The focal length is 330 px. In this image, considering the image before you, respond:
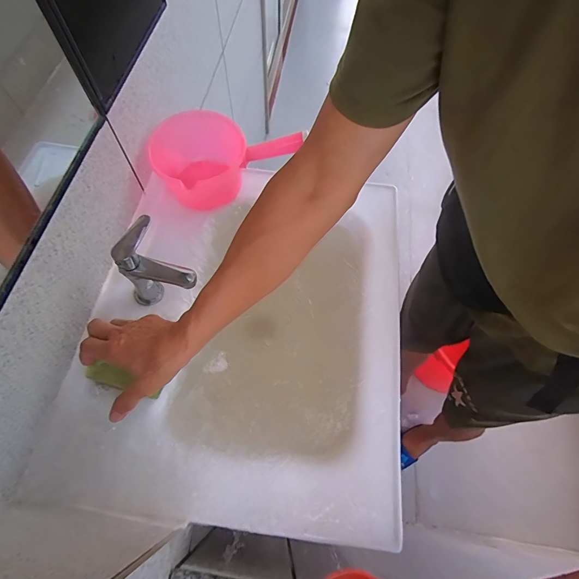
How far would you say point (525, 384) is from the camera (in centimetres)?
54.8

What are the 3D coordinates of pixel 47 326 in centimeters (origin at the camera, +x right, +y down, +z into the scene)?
(-30.3, 4.6, 41.6)

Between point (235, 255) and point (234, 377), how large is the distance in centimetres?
23.3

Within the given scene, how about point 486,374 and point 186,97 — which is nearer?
point 486,374

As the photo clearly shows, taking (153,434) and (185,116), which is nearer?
(153,434)

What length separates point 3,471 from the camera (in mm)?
377

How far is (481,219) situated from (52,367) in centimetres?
54.0

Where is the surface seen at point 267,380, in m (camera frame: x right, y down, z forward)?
(-0.035, 0.145, 0.526)

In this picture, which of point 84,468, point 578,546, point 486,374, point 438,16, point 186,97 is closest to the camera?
point 438,16

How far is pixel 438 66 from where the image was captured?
0.244 m

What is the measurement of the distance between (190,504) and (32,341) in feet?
0.918

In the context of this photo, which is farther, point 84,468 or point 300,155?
point 84,468

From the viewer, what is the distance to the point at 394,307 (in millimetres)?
569

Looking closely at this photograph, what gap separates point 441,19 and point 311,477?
0.498 m

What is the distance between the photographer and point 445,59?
23.4 cm

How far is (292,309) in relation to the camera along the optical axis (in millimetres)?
591

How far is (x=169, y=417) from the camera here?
18.89 inches

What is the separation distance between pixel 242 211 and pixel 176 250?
5.74 inches

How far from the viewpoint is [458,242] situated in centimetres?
48.7

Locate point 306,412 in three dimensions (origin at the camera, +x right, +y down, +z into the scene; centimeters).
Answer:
(2.5, 18.7, 50.3)

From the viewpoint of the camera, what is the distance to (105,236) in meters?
0.515

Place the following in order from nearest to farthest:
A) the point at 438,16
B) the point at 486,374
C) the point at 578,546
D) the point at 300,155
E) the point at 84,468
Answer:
the point at 438,16, the point at 300,155, the point at 84,468, the point at 486,374, the point at 578,546

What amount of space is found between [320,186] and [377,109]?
0.089m
